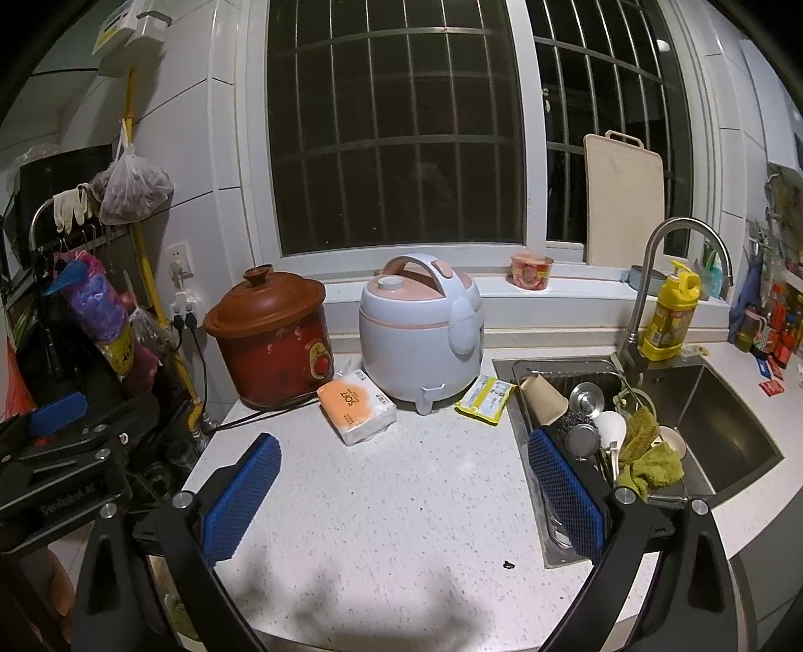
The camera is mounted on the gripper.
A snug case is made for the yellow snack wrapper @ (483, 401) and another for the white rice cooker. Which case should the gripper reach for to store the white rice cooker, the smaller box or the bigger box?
the bigger box
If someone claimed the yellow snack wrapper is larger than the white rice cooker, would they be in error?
yes
